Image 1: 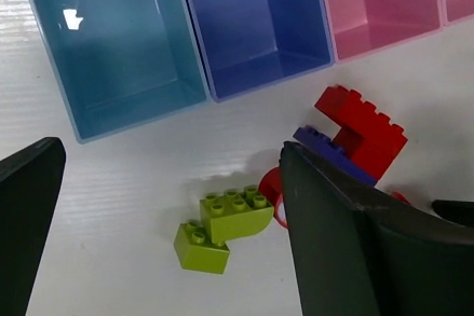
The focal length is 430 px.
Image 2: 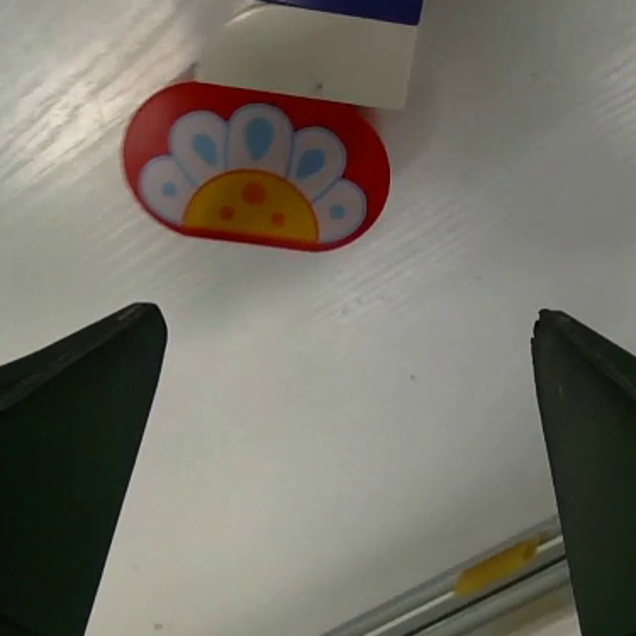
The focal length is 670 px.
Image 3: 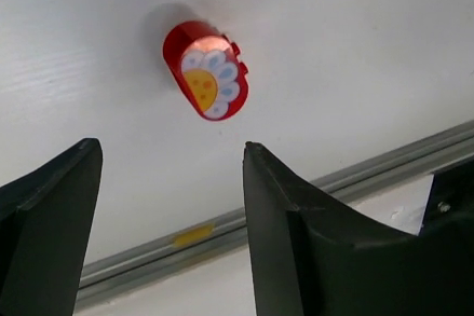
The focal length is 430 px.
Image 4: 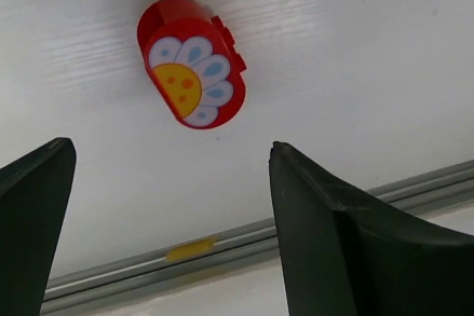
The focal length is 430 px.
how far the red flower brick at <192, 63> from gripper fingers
59mm
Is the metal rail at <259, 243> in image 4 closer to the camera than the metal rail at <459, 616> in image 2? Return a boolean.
False
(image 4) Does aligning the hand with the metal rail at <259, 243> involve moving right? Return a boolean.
True
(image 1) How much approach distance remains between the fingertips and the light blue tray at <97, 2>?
139mm
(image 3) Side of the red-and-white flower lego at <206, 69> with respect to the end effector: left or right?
Right
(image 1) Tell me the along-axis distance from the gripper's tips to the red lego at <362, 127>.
97mm
